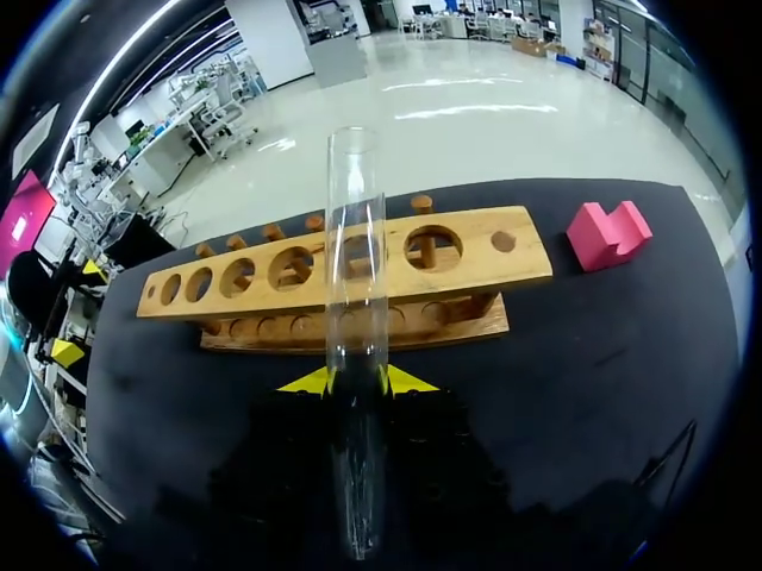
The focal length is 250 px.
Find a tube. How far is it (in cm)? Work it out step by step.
Position in the image: (358, 391)
Endpoints: (326, 343), (387, 343)
Span in pixels = 387 - 326 = 61 px
Real span ~ 2.1 cm
Distance = focal length * real span / span in pixels = 250 * 2.1 / 61 = 8.6 cm
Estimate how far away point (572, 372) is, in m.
0.12
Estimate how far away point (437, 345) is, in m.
0.15
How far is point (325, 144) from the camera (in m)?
1.86
